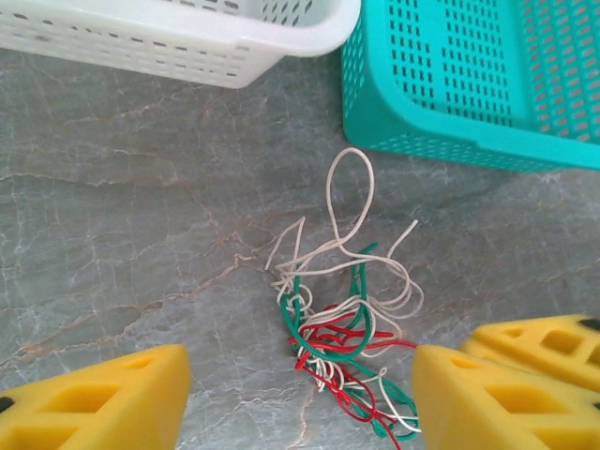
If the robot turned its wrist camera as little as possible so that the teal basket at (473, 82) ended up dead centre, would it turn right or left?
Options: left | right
right
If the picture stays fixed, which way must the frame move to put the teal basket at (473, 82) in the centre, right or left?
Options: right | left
right
